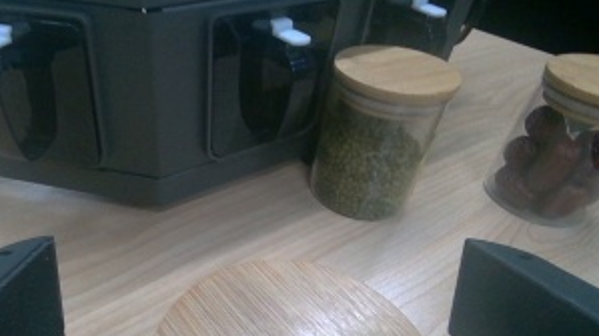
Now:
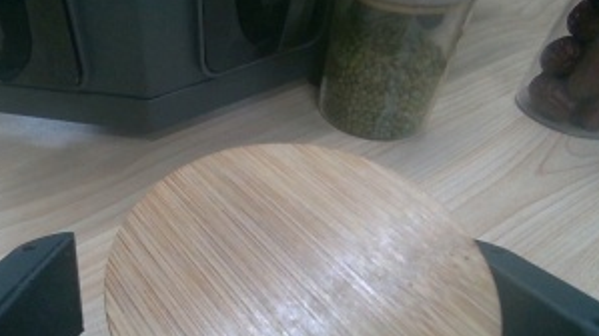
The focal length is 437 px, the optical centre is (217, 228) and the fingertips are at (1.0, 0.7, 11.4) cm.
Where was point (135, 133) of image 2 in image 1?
[144, 205]
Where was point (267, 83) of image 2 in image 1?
[265, 162]
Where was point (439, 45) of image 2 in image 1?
[417, 139]
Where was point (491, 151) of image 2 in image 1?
[462, 234]
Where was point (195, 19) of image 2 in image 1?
[205, 111]
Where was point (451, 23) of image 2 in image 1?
[426, 127]
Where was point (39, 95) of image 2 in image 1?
[60, 170]
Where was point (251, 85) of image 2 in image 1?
[250, 165]
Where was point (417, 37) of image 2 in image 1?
[397, 134]
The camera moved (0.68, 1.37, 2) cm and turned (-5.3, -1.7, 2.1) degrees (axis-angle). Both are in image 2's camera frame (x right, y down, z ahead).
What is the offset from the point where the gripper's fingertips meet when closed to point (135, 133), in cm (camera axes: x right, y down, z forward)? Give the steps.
In image 1: (144, 205)
Lens distortion: small
With the camera's turn undone = (144, 205) rotated by (5.3, 1.7, -2.1) degrees = (155, 167)
Shift in y = 167 − 133 = 34 px
Pixels from centre = 167 − 228 = -61 px
Depth = (focal length × move down − pixels from centre × move ahead) ÷ shift = (437 × 1.37 − (-61) × 2) ÷ 34 = (598.69 − (-122)) ÷ 34 = 720.69 ÷ 34 = 21.2 cm
Right of the camera = (x − centre x) × depth ÷ focal length = (135 − 217) × 21.2 ÷ 437 = -4.0 cm
Down from the camera = (y − centre y) × depth ÷ focal length = (133 − 228) × 21.2 ÷ 437 = -4.6 cm
From the fingertips = (right, down, depth) − fingertips = (-4.0, -4.6, 21.2) − (1.0, 0.7, 11.4) = (-5.0, -5.3, 9.8) cm
Would the fingertips close on that exact spot? no
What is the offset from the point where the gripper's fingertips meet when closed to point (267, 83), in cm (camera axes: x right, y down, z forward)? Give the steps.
In image 1: (265, 162)
Lens distortion: small
With the camera's turn undone = (265, 162) rotated by (5.3, 1.7, -2.1) degrees = (276, 118)
Shift in y = 118 − 83 = 35 px
Pixels from centre = 118 − 228 = -110 px
Depth = (focal length × move down − pixels from centre × move ahead) ÷ shift = (437 × 1.37 − (-110) × 2) ÷ 35 = (598.69 − (-220)) ÷ 35 = 818.69 ÷ 35 = 23.4 cm
Right of the camera = (x − centre x) × depth ÷ focal length = (267 − 217) × 23.4 ÷ 437 = 2.7 cm
Down from the camera = (y − centre y) × depth ÷ focal length = (83 − 228) × 23.4 ÷ 437 = -7.8 cm
From the fingertips = (right, down, depth) − fingertips = (2.7, -7.8, 23.4) − (1.0, 0.7, 11.4) = (1.7, -8.5, 12.0) cm
Would the fingertips close on that exact spot? no
